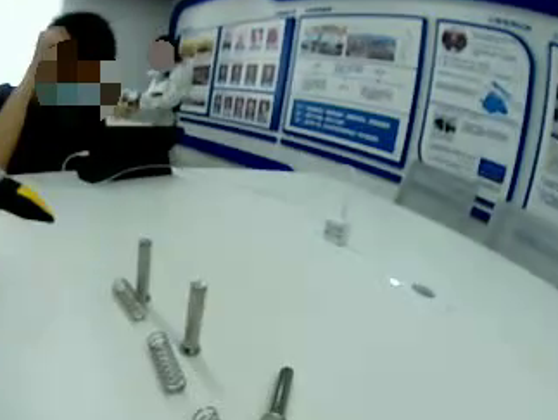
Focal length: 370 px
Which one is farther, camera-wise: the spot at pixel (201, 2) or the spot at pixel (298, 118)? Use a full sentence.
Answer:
Between the spot at pixel (201, 2) and the spot at pixel (298, 118), the greater distance from the camera belongs to the spot at pixel (201, 2).
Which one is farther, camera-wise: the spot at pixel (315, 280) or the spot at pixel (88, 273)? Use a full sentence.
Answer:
Between the spot at pixel (315, 280) and the spot at pixel (88, 273), the greater distance from the camera belongs to the spot at pixel (315, 280).
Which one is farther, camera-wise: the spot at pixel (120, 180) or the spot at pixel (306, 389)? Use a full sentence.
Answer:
Between the spot at pixel (120, 180) and the spot at pixel (306, 389), the greater distance from the camera belongs to the spot at pixel (120, 180).
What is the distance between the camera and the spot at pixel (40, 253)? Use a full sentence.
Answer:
The z-distance from the camera to the spot at pixel (40, 253) is 342 mm.
